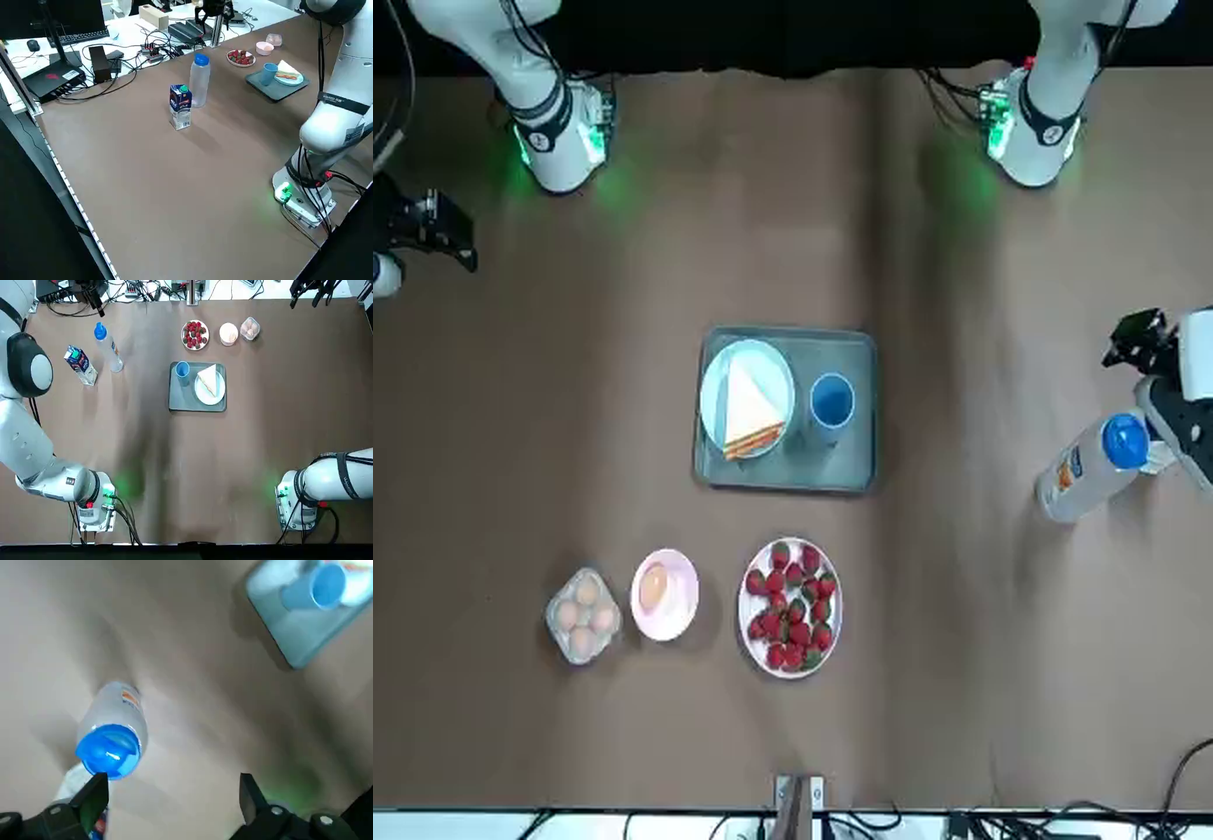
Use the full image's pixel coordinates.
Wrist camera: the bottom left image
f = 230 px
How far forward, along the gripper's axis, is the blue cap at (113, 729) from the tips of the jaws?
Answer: about 8.7 cm
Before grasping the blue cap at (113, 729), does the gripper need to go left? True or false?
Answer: true
